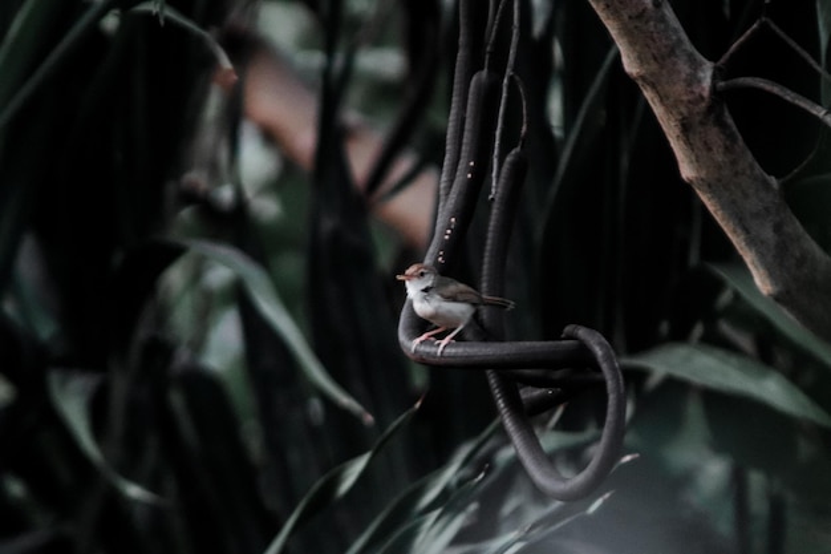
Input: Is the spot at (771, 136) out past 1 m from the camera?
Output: yes
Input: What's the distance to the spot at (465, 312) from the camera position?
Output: Approximately 1.86 m.
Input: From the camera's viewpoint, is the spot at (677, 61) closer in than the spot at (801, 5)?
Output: yes
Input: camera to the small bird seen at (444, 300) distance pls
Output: About 1.87 m from the camera.
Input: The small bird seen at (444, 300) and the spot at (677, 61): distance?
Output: I'd say 0.30 m.
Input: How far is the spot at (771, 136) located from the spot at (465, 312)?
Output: 0.93 m or so.
